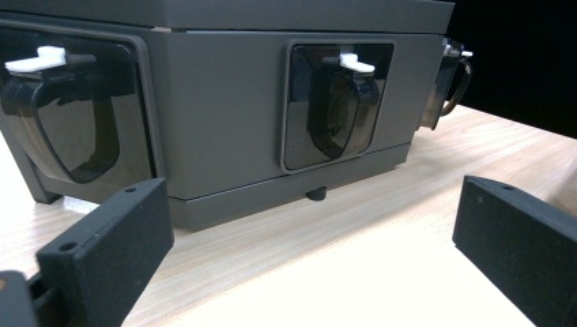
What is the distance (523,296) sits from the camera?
0.072 metres

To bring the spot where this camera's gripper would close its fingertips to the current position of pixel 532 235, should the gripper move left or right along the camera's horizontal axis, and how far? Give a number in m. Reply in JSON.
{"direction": "right", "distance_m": 0.047}

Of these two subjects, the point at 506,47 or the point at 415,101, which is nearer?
the point at 415,101

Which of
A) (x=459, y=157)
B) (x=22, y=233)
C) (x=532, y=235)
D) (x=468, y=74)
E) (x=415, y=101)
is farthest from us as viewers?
(x=459, y=157)

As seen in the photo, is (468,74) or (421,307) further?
(468,74)

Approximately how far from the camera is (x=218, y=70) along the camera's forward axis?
14.0 centimetres

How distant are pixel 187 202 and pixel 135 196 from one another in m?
0.092

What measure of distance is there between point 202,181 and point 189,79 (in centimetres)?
5.7

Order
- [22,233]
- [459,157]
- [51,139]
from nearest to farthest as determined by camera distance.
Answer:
[51,139] < [22,233] < [459,157]

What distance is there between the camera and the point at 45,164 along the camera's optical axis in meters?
0.133

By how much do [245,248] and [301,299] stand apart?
45 mm

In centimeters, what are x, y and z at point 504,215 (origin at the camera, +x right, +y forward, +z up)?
(5.6, 7.6, -1.4)

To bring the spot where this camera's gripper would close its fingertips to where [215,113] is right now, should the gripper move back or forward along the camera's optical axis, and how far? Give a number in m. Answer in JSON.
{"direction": "forward", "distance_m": 0.038}

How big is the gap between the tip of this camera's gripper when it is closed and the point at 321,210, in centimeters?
10.7

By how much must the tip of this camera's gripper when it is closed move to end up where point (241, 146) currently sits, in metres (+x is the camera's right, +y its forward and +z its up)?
(-0.037, 0.056, 0.016)

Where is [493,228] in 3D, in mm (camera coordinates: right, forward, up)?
(56, 79, -18)

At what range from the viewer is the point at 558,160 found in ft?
1.086

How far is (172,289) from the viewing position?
14.6 cm

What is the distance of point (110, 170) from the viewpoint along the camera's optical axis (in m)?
0.165

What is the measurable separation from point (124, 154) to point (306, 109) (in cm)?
10.4

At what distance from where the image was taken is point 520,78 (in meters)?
0.681

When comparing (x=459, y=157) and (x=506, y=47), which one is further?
(x=506, y=47)

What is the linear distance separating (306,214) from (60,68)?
0.159m

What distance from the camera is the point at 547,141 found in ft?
1.258

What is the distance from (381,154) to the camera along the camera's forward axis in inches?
9.80

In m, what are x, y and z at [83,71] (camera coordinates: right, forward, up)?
(-0.091, 0.131, 0.041)

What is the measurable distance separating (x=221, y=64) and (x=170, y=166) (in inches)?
2.33
